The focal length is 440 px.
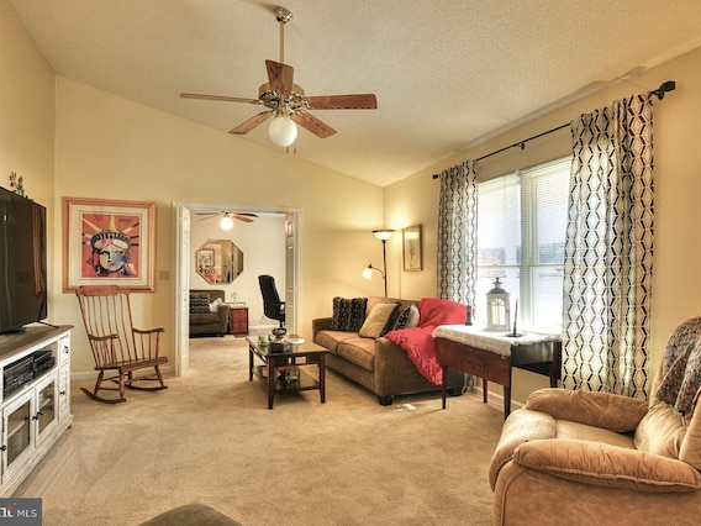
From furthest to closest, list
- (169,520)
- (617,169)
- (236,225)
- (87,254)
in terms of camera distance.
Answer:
(236,225) > (87,254) > (617,169) > (169,520)

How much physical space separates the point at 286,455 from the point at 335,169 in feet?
13.3

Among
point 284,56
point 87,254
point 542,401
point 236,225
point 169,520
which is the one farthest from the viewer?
point 236,225

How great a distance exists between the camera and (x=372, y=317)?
195 inches

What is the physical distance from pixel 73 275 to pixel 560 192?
4.96m

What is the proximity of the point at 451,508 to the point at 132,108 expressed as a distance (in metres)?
5.14

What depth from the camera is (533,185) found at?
370 centimetres

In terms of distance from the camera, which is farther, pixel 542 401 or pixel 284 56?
pixel 284 56

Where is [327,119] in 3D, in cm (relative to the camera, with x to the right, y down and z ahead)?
(-23, -145, 443)

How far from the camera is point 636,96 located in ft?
8.98

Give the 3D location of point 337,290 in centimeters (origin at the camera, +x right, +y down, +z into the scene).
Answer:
(-18, 38, 604)

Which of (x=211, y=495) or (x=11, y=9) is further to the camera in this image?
(x=11, y=9)

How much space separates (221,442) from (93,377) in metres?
2.69

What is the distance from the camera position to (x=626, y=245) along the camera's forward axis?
108 inches

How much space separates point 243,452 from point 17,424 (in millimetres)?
1265

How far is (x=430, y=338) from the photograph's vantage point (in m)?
4.04

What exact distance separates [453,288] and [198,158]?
3.40 meters

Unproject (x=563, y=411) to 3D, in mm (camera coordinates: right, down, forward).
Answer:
(1051, 735, 2175)

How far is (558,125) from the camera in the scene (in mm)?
3404

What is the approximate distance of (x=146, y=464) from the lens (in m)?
2.70

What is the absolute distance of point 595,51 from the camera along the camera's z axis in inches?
104

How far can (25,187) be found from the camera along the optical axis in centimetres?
389

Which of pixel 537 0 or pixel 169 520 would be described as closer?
pixel 169 520
